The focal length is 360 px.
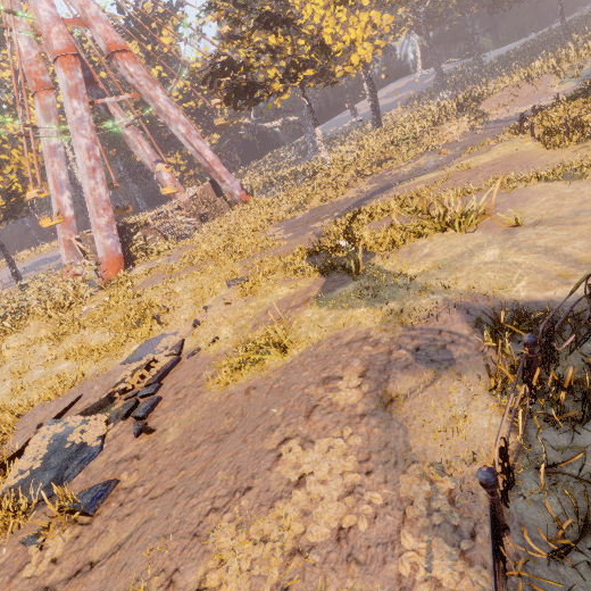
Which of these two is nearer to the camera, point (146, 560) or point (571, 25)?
point (146, 560)

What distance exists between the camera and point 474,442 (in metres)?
4.37

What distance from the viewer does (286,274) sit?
12.5m

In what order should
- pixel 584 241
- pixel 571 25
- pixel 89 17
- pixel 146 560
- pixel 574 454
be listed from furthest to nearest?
pixel 571 25 → pixel 89 17 → pixel 584 241 → pixel 146 560 → pixel 574 454

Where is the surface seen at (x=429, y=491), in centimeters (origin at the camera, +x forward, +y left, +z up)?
(400, -140, -206)

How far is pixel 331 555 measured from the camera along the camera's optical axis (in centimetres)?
383

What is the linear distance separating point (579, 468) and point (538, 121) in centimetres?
1925

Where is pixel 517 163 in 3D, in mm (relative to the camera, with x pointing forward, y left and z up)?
(14412, -8714, 5248)

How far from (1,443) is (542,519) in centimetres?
1178

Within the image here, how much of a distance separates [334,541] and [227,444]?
2703 mm

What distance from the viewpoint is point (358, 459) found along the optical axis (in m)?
4.72

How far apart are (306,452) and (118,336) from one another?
11303 millimetres

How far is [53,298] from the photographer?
20.3 metres

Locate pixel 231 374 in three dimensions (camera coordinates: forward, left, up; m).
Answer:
(7.90, 1.40, -1.69)

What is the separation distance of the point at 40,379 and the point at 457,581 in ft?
48.5

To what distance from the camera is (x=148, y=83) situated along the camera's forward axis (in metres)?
28.4

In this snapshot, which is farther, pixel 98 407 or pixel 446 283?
pixel 98 407

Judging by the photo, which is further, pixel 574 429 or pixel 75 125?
pixel 75 125

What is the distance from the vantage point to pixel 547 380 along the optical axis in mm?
4620

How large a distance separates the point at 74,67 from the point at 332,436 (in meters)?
31.0

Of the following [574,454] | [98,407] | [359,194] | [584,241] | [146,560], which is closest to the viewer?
[574,454]

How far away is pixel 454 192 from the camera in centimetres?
1384

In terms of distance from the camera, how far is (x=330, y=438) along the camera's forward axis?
5.16 m
